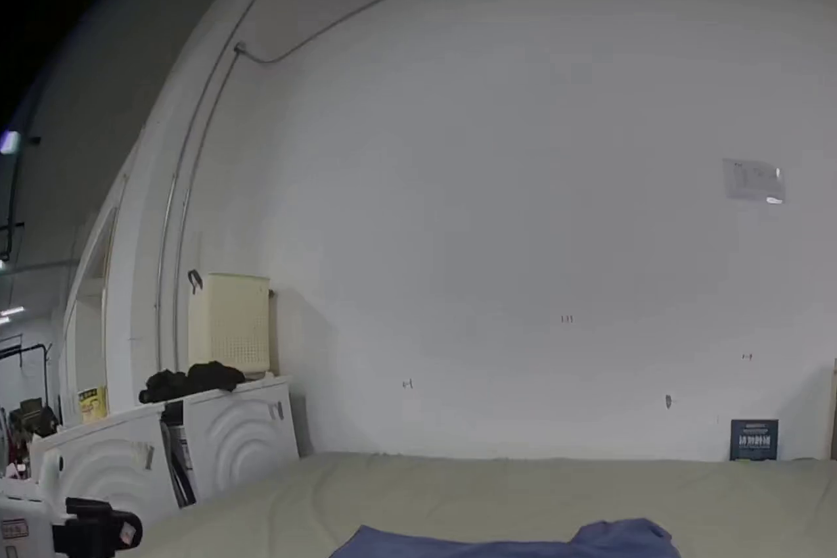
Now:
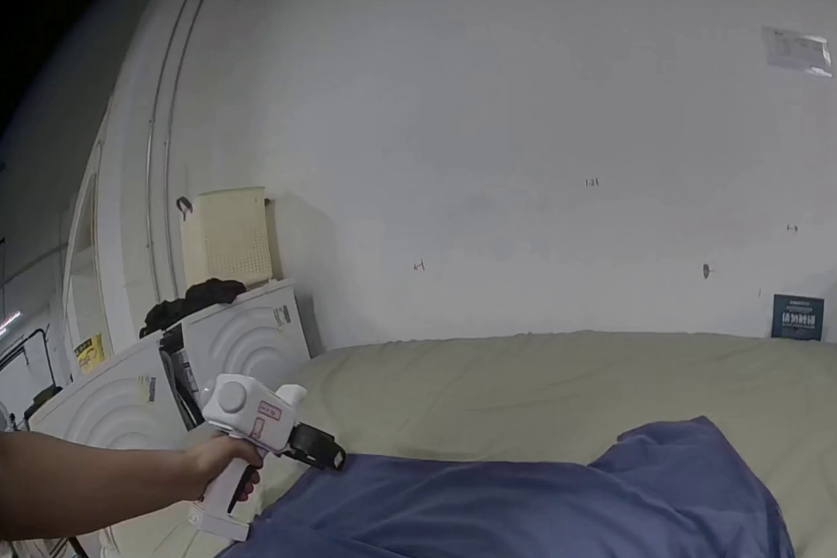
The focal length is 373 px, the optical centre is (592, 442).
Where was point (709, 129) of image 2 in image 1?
[672, 268]
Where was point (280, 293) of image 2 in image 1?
[276, 389]
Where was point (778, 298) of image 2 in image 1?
[735, 423]
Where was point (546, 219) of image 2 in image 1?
[525, 352]
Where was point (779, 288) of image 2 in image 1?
[736, 413]
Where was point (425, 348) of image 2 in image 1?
[410, 466]
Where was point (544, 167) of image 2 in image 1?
[525, 303]
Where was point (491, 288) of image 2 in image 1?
[472, 413]
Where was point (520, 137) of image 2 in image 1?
[504, 272]
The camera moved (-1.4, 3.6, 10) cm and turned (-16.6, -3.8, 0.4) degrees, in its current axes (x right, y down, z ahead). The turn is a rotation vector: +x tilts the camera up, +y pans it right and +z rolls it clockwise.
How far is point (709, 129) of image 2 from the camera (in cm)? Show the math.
Same point in image 1: (672, 268)
Lens distortion: too large to triangulate
Depth by eye: about 81.2 cm
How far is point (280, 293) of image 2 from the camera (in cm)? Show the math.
Same point in image 1: (276, 389)
Lens distortion: too large to triangulate
Depth by eye: about 107.1 cm
